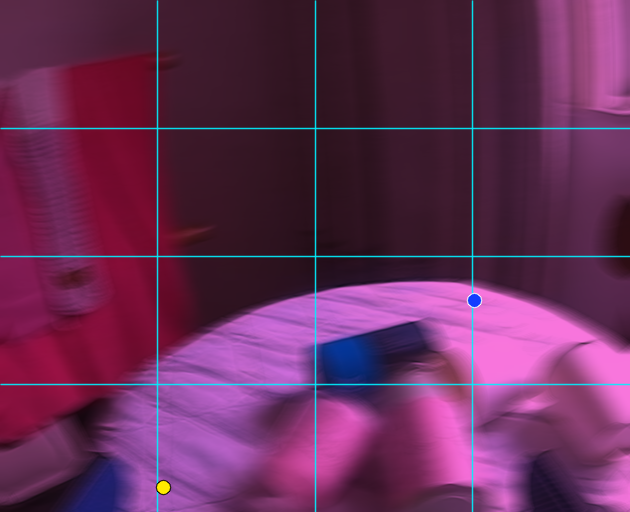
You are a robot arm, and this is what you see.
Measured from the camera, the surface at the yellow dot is 335 millimeters away.
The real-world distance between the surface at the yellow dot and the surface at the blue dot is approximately 420 millimeters.
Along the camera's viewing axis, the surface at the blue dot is 569 millimeters out.
